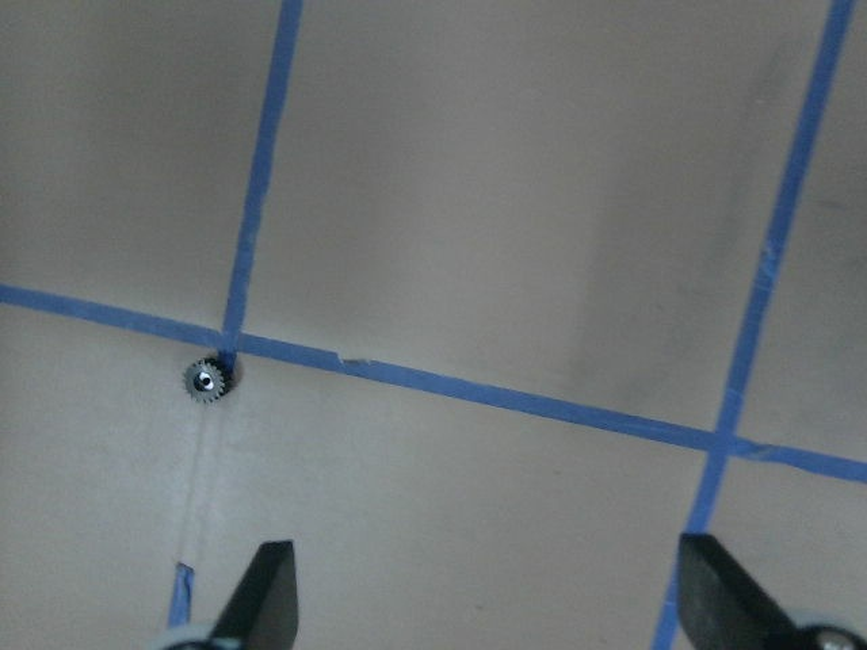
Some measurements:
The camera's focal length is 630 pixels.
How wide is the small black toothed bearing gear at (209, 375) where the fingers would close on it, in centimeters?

The small black toothed bearing gear at (209, 375): about 2cm.

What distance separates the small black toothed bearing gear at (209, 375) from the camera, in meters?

0.31m from the camera.

